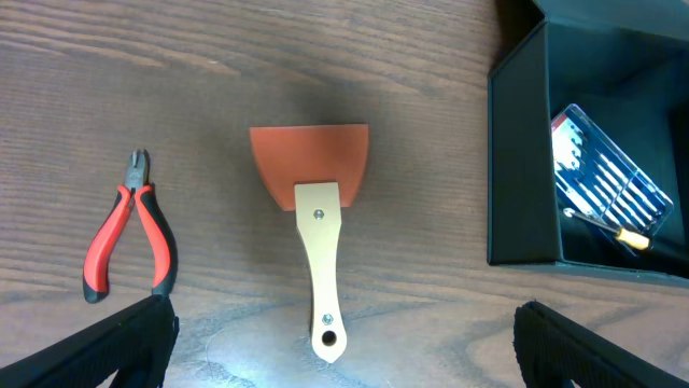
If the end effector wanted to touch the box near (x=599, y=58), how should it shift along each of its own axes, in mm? Using the gripper's own axes, the move from the fingertips to the box near (x=599, y=58) is 211 mm right, 47 mm up and 241 mm forward.
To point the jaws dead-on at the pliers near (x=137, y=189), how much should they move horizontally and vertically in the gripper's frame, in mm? To center the pliers near (x=137, y=189) on the tool axis, the gripper moves 153 mm left and 35 mm down.
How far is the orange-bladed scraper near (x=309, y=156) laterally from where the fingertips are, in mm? The horizontal offset in the image from the tool tip to the orange-bladed scraper near (x=309, y=156) is 30 mm left.
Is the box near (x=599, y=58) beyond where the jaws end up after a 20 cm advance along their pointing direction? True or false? True.
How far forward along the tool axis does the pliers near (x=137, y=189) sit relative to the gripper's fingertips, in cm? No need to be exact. The pliers near (x=137, y=189) lies ahead of the gripper tips, along the gripper axis, by 16 cm.
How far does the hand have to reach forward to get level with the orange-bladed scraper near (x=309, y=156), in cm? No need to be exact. Looking down the gripper's axis, the fingertips are behind the orange-bladed scraper near (x=309, y=156) by 19 cm.
